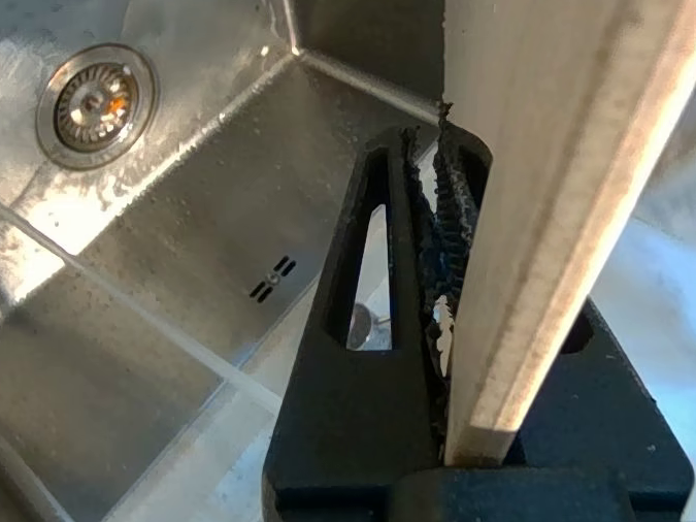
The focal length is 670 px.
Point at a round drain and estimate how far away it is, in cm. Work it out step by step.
Position in the image: (96, 103)
Edge pixels: (58, 162), (132, 51)
Span in pixels = √((132 - 58)² + (162 - 51)²) = 133 px
True span ≈ 11.4 cm
Distance = focal length · true span / span in pixels = 670 · 11.4 / 133 = 57.4 cm
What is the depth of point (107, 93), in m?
0.574
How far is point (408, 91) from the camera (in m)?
0.703
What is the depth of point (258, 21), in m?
0.687
